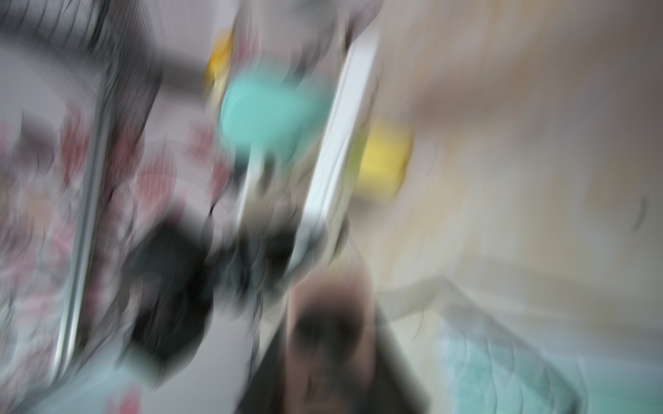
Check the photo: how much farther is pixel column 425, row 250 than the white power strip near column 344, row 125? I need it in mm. 58 millimeters.
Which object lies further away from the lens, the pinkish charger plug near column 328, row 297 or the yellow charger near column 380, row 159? The yellow charger.
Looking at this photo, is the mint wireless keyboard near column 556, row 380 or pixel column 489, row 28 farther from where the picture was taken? Pixel column 489, row 28.
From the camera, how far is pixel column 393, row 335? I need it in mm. 259 millimeters.
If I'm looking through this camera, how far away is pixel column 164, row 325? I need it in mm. 256 millimeters.
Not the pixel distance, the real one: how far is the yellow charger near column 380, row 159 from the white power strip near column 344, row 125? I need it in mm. 38 millimeters.
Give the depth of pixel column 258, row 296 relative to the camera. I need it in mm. 213 millimeters.
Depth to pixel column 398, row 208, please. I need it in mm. 279 millimeters.
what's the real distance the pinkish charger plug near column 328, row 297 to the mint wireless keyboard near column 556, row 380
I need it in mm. 178 millimeters.
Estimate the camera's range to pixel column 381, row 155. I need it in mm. 172 millimeters.
